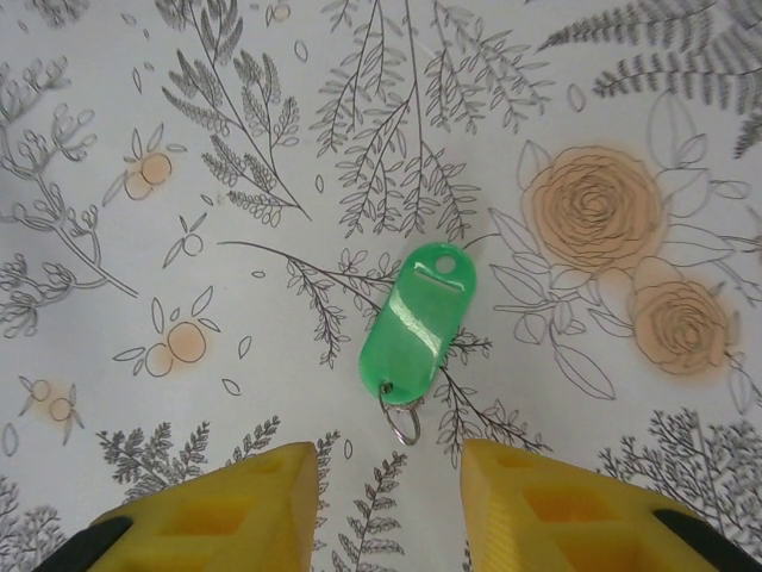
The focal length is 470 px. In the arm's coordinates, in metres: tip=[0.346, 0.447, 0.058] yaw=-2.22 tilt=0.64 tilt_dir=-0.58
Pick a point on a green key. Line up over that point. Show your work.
Green key: pixel (419, 321)
Spot straight below the gripper: (396, 439)
Offset right in the picture ≈ 0.007 m
Offset up in the picture ≈ 0.032 m
Picture right, in the arm's axes = (cos(yaw), sin(yaw)) = (cos(-2.22), sin(-2.22)) = (-0.605, -0.797)
Picture up, in the arm's axes = (-sin(yaw), cos(yaw)) = (0.797, -0.605)
Move = offset right × picture right + offset up × picture up = 0.007 × (-0.605, -0.797) + 0.032 × (0.797, -0.605) = (0.021, -0.025) m
Goal = tip + move = (0.346, 0.447) + (0.021, -0.025) = (0.367, 0.422) m
Length of the move = √(0.021² + (-0.025)²) = 0.033 m
Lined up before the move (within 0.02 m)? 0.033 ≥ 0.02, so no
